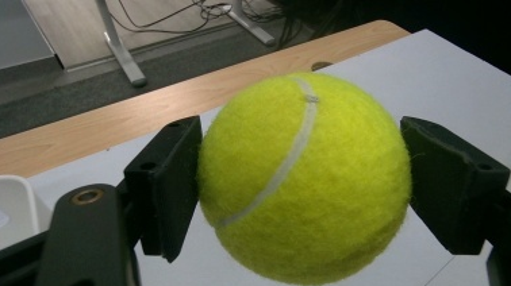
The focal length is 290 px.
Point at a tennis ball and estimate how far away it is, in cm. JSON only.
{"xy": [303, 166], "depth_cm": 6.2}
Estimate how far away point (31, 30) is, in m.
1.35
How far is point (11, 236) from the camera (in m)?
0.21
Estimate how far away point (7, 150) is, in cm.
34.0
